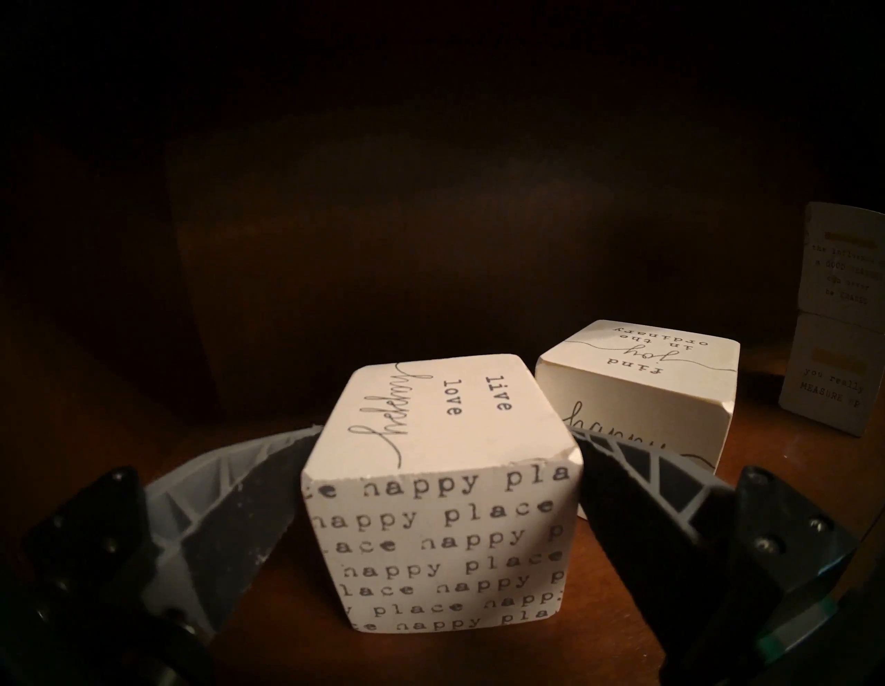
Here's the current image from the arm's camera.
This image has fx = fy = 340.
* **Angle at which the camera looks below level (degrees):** 17
